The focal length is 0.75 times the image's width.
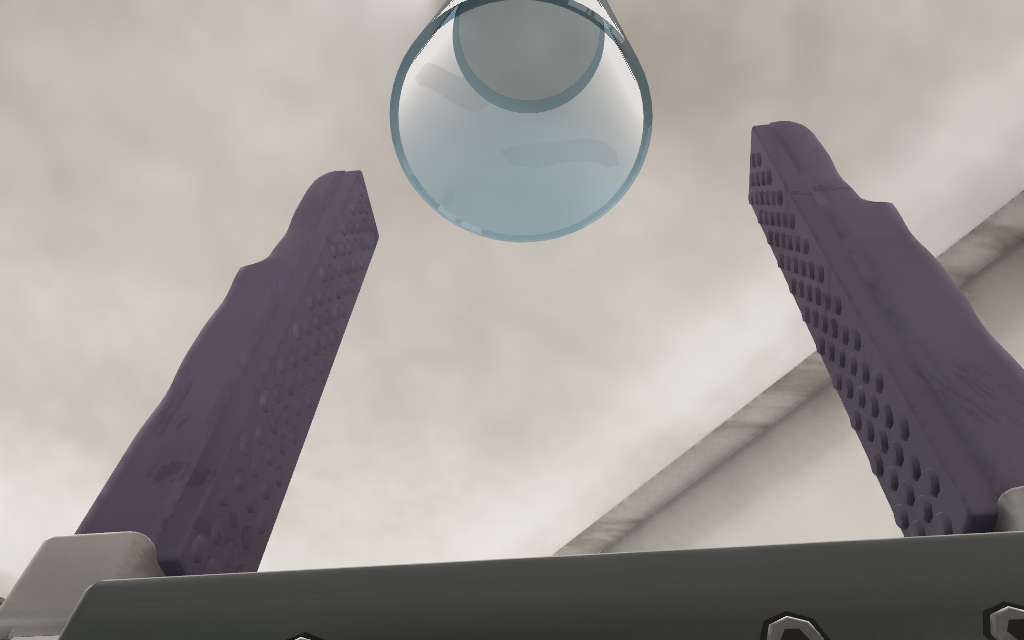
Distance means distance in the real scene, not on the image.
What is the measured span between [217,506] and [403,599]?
0.132ft

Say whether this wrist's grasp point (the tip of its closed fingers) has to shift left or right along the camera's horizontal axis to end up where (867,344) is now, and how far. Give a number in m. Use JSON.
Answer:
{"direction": "right", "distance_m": 0.036}

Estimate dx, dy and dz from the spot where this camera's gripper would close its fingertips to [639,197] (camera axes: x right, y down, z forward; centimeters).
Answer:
(3.6, -1.4, 10.9)

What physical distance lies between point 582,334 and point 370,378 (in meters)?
0.092

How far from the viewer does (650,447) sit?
345 millimetres

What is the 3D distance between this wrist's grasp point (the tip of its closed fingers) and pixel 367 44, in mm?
115

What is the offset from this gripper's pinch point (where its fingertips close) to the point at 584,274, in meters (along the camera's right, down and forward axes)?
(0.018, 0.012, 0.128)

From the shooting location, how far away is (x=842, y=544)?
6.1 cm

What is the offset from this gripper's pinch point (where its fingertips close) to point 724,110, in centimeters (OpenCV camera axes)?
(6.1, -4.0, 8.9)

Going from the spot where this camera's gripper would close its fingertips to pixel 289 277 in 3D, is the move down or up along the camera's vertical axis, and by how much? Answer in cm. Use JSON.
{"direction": "down", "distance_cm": 2.2}

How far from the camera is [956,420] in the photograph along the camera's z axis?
3.29 inches

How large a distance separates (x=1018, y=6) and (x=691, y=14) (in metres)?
0.097

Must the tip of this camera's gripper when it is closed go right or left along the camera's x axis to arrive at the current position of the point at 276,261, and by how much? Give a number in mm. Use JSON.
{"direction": "left", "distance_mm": 50}

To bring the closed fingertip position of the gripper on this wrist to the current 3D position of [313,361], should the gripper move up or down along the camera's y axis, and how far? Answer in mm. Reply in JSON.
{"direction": "down", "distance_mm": 36}

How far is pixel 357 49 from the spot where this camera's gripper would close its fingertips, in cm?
11.7

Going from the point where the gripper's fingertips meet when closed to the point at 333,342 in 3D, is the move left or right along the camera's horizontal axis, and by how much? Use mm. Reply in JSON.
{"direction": "left", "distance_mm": 41}

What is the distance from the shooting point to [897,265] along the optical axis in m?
0.108

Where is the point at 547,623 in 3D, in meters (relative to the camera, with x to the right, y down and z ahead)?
(0.003, 0.023, 0.059)

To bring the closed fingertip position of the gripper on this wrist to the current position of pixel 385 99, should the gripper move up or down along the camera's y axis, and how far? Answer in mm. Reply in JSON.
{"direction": "up", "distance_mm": 44}

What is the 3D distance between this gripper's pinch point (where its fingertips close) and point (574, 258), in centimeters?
12.5
